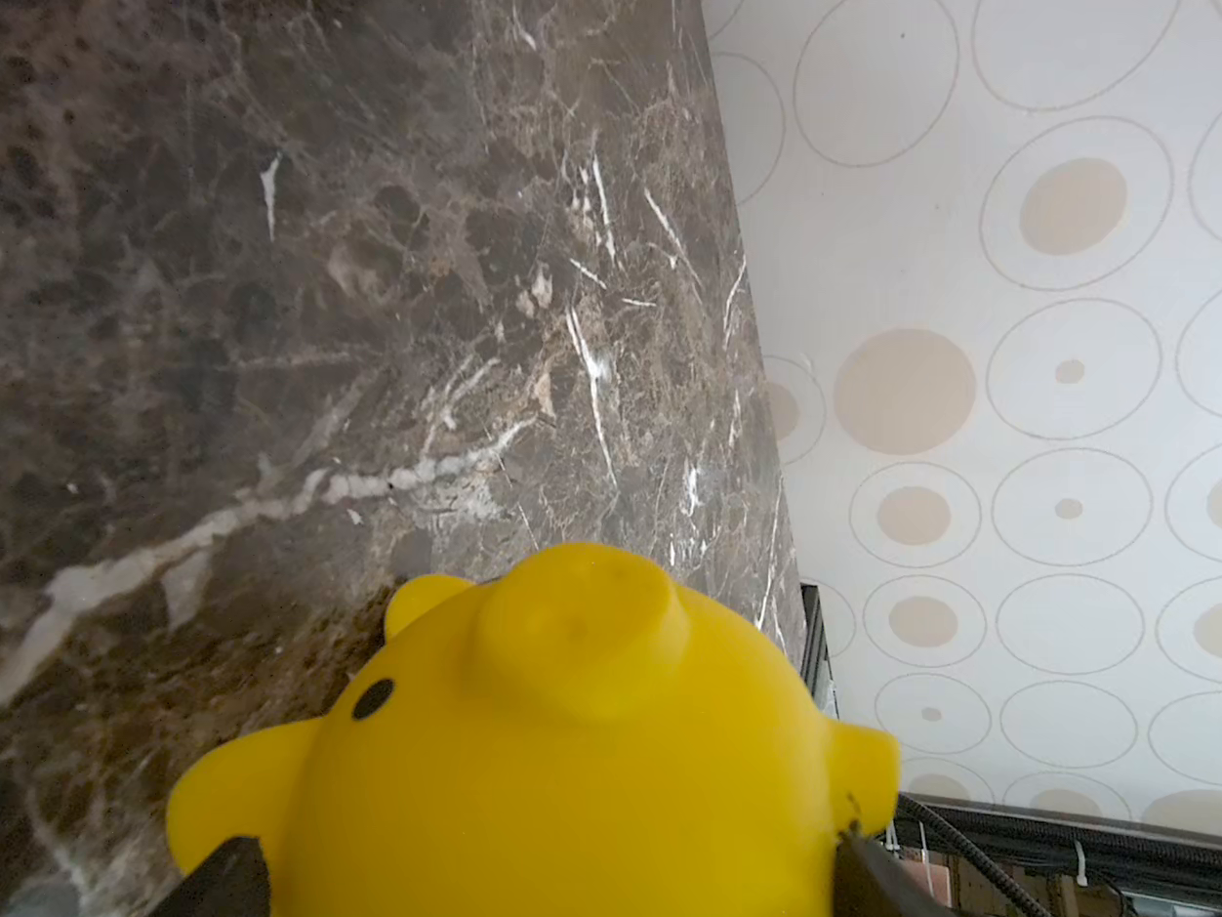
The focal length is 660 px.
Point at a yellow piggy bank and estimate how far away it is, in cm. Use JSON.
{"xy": [550, 819], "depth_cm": 7.9}
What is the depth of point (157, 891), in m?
0.111
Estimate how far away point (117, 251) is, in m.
0.111
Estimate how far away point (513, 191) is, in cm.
22.0
